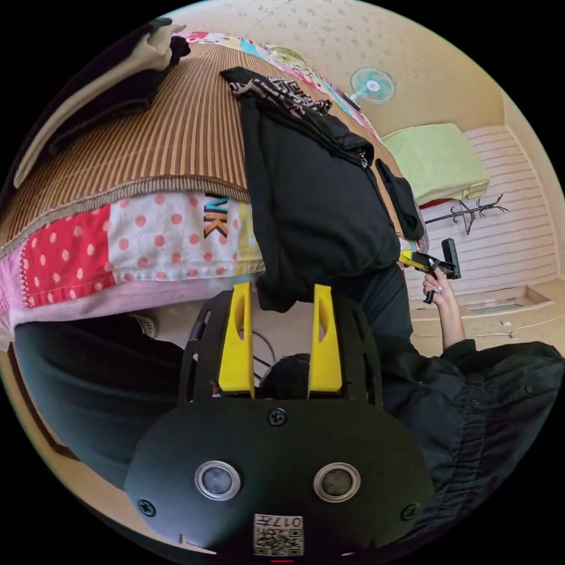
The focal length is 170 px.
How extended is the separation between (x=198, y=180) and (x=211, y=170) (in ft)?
0.069

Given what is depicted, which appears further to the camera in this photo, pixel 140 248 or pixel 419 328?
pixel 419 328

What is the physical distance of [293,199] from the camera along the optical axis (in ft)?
0.683

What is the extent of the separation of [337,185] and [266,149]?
0.543ft

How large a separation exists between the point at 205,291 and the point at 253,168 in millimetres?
161

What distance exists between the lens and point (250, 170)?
16.5 centimetres

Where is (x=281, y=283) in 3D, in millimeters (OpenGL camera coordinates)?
(-5, 7, -226)

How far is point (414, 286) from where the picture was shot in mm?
2324

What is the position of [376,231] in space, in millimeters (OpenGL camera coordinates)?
(224, 141, -359)

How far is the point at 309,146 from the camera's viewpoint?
0.831 ft

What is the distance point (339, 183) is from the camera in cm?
29.2

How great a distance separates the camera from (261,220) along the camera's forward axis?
0.578 ft

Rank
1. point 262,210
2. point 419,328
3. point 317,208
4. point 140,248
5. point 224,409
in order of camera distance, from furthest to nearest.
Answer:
point 419,328
point 317,208
point 262,210
point 140,248
point 224,409

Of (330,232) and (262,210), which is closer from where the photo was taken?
(262,210)

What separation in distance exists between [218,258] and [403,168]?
252.4 cm

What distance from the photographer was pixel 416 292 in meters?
2.311

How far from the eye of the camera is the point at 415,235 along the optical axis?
63.6 centimetres

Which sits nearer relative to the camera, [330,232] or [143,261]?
[143,261]

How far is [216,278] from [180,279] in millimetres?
43

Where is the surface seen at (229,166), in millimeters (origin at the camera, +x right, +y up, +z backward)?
(-63, 139, -152)

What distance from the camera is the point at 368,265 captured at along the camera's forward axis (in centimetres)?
38.2

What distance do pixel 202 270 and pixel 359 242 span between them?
30.1 cm

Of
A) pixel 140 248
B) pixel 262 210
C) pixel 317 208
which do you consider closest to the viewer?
pixel 140 248
